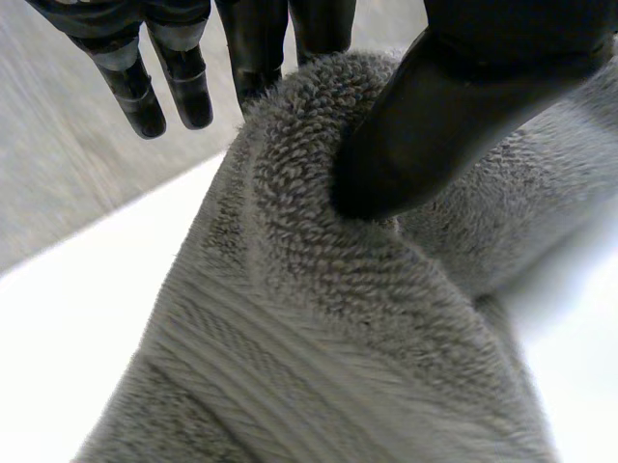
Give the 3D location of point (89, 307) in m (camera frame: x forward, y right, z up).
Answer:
(0.349, -0.204, -0.067)

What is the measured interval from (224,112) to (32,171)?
33.5 cm

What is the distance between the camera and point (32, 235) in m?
0.543

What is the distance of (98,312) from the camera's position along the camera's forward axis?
0.335 metres

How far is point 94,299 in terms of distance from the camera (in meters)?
0.359

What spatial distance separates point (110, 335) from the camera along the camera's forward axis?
0.974 feet

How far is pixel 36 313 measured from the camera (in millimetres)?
377

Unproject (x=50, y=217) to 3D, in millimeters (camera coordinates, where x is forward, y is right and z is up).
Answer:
(556, -383, 26)

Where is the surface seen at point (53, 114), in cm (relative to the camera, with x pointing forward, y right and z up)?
(54.0, -36.8, 17.3)

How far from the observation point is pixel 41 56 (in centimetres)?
52.0

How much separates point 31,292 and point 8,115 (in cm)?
25.6

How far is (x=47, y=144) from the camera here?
0.540 m

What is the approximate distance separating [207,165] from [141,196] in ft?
0.408

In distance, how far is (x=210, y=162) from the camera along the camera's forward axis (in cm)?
68.6

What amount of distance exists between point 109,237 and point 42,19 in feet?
1.038

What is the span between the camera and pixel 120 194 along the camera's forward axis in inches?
24.38

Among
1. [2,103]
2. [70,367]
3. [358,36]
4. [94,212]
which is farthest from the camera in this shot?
[358,36]

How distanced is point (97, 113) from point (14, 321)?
0.342 m

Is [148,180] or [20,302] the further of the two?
[148,180]

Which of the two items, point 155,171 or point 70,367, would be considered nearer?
point 70,367

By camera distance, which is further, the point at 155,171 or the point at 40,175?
the point at 155,171

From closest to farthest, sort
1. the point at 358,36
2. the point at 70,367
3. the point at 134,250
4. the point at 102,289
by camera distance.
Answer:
the point at 70,367
the point at 102,289
the point at 134,250
the point at 358,36

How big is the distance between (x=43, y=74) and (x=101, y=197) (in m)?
0.185
